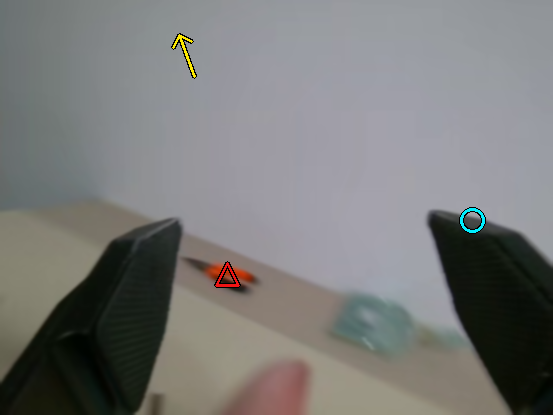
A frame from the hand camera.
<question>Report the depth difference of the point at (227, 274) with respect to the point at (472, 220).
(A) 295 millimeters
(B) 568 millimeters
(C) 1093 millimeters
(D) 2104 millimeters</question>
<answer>(B)</answer>
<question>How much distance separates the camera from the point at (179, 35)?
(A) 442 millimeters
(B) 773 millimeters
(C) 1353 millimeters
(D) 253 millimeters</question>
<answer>(B)</answer>
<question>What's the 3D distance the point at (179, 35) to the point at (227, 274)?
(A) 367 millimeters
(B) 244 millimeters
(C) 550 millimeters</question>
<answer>(C)</answer>
